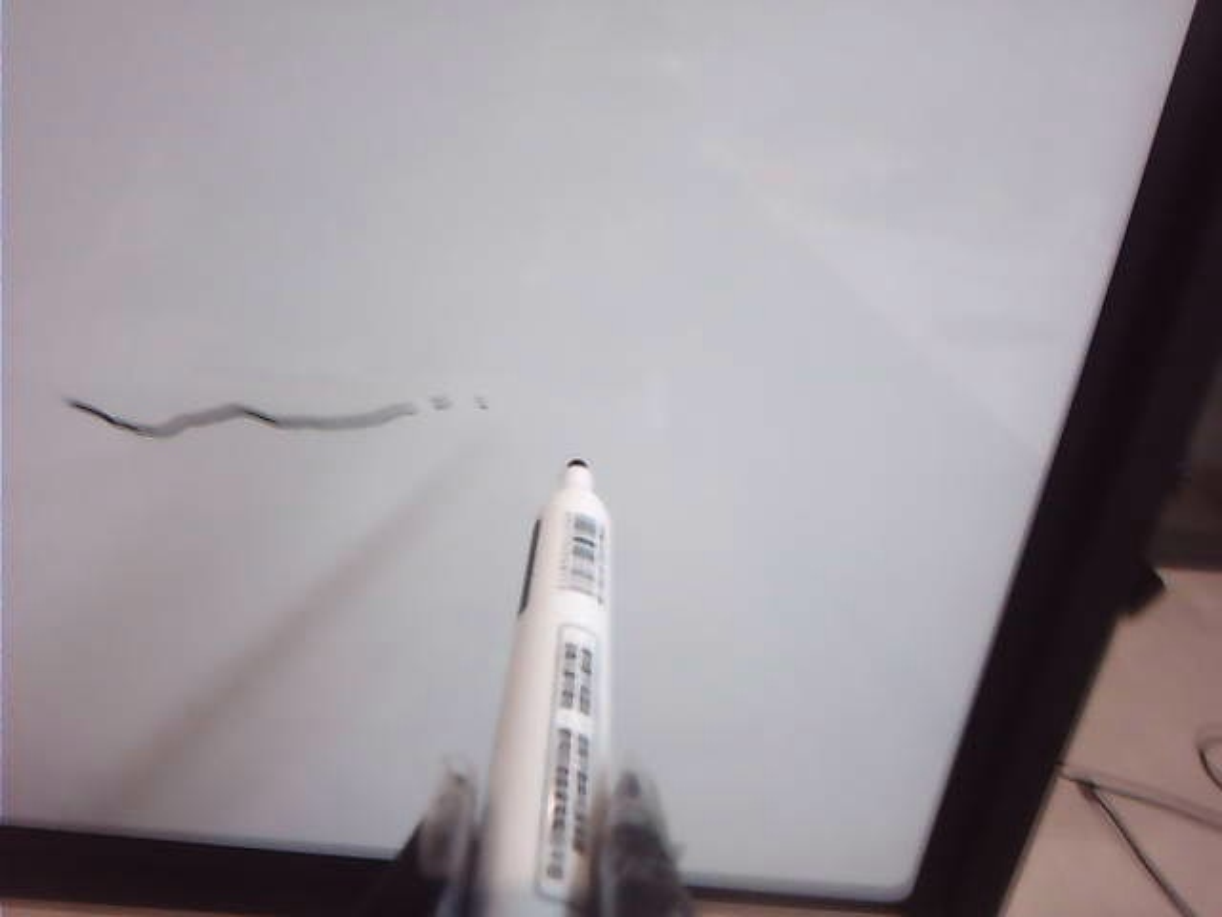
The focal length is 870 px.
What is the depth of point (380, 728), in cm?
36.0
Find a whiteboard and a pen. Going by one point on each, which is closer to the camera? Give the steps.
Whiteboard: pixel (669, 232), depth ≈ 28.0 cm
Pen: pixel (552, 690), depth ≈ 10.8 cm
Comparison: 10.8 < 28.0
Closer to the camera: pen
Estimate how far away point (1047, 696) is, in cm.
33.0
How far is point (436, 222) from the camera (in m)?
0.281
